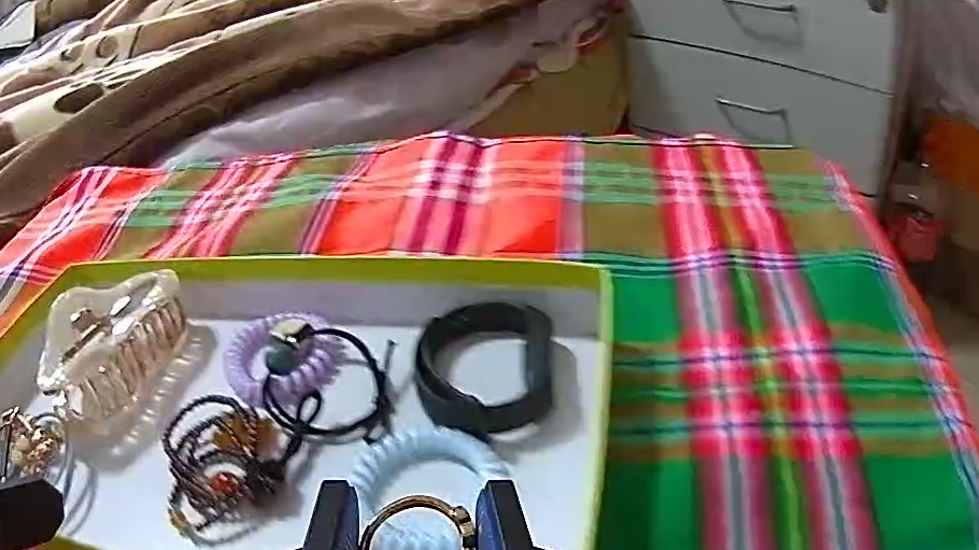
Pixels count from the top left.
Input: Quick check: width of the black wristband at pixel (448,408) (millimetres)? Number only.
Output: 50
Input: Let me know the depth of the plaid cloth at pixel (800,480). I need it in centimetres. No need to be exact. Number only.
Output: 19
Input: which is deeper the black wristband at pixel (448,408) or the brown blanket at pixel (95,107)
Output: brown blanket
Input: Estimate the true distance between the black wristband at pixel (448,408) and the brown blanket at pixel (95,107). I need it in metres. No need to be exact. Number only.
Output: 0.55
